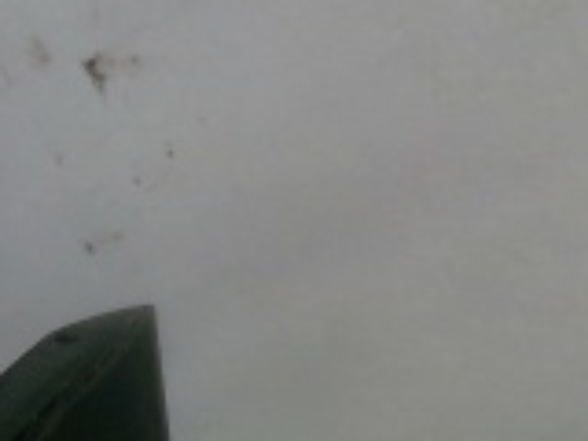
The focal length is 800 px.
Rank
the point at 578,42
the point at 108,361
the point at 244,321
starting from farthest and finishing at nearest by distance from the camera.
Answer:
1. the point at 244,321
2. the point at 578,42
3. the point at 108,361

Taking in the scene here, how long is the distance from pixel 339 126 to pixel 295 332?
5.3 centimetres

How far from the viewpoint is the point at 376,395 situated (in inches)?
8.00

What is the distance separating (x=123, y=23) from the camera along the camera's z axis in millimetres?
199

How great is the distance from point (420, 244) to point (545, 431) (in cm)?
6.0

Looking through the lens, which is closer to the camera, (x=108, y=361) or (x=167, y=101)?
(x=108, y=361)

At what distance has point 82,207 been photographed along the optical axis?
208 mm

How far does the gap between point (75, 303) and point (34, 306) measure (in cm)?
1.1

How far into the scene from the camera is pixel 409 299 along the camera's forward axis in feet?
0.651

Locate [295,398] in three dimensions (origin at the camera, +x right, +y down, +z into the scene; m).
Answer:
(0.001, 0.046, 0.207)

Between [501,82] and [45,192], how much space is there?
0.114 meters

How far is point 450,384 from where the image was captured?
0.200 meters

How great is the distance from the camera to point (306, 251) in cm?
20.1

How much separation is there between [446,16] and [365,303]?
0.072 meters

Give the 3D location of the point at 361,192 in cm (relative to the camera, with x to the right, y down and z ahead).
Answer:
(1.7, -0.7, 19.7)

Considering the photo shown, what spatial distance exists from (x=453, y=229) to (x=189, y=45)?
0.251 ft

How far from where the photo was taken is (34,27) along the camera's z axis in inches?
7.98

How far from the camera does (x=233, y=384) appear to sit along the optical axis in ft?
0.684

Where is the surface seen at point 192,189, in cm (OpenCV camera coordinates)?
(-2.4, -0.7, 20.3)

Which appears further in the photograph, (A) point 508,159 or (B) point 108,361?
(A) point 508,159

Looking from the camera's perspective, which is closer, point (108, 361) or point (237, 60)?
point (108, 361)

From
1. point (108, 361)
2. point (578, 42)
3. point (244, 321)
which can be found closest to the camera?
point (108, 361)

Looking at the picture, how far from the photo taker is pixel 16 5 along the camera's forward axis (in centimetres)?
20.3
